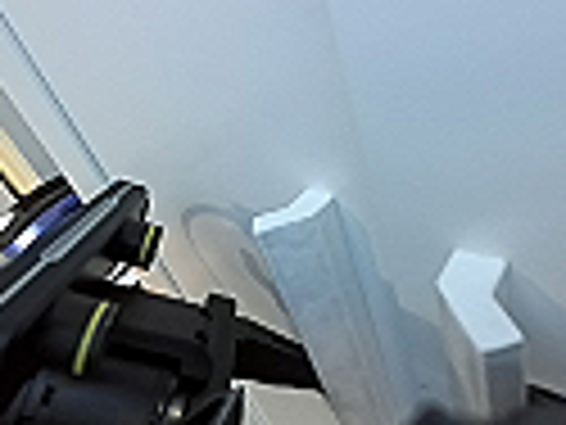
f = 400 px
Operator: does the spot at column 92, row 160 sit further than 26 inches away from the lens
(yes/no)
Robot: no
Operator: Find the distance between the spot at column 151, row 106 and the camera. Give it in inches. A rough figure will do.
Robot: About 8 inches from the camera.
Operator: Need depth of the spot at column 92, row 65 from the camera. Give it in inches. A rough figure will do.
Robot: Roughly 9 inches.
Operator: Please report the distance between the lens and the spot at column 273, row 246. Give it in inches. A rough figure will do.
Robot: It's about 6 inches away.
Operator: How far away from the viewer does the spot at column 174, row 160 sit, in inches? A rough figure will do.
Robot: Around 9 inches.
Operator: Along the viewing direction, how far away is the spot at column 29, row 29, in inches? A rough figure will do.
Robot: 10 inches or so.
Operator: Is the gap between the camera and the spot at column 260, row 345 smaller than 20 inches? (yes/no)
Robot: yes
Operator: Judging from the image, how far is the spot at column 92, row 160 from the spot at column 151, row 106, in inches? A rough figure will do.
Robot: Around 6 inches.
